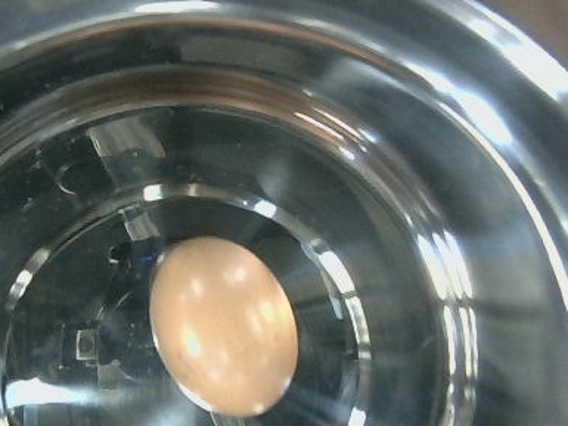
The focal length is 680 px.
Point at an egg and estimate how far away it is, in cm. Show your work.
Location: (224, 327)
Edges: (203, 237), (244, 415)
Span in pixels = √((244 − 203)² + (415 − 237)²) = 183 px
Actual span ≈ 6.5 cm
Depth = focal length × actual span / span in pixels = 680 × 6.5 / 183 = 24.2 cm
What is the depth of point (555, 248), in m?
0.180
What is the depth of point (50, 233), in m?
0.239
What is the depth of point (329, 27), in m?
0.157
